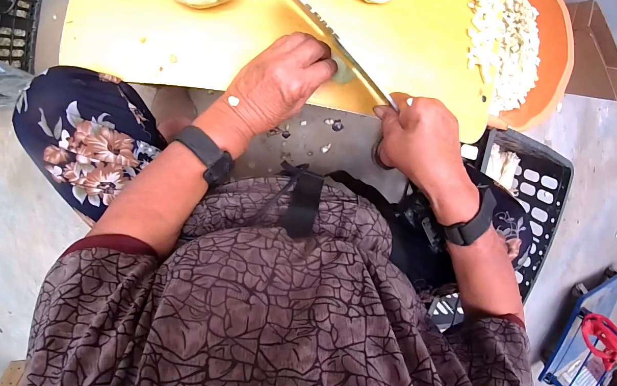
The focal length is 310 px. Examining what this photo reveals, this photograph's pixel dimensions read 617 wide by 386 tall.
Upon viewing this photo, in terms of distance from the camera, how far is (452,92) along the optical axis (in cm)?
40.0

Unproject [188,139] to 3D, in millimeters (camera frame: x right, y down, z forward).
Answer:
(-116, -53, 288)

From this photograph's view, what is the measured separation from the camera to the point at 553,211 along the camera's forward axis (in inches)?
25.31

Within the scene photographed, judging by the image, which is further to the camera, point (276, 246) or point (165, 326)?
point (276, 246)

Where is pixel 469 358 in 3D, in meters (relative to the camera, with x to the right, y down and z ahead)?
(0.164, 0.162, 0.251)

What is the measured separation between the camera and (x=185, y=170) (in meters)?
0.278

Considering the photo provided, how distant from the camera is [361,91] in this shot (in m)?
0.370

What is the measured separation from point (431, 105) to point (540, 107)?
66.3cm

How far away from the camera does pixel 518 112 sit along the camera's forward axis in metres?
0.639

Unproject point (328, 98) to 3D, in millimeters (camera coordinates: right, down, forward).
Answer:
(25, -114, 368)

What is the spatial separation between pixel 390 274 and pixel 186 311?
191mm

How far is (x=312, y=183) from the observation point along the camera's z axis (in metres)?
0.395

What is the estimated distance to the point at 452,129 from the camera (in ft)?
0.916

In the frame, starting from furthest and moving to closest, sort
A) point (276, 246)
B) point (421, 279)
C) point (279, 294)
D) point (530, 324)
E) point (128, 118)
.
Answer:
point (530, 324) > point (421, 279) > point (128, 118) > point (276, 246) > point (279, 294)

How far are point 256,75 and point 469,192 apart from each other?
23.7 cm

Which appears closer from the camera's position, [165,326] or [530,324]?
[165,326]

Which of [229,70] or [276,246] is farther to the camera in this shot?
[229,70]

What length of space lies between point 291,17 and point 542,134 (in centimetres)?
98.9

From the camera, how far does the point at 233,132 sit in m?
0.306

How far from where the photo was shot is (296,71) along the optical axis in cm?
28.6

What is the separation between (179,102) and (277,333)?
0.523 meters

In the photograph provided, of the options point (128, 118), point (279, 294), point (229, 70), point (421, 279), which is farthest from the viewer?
point (421, 279)

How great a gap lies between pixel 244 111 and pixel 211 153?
0.057m
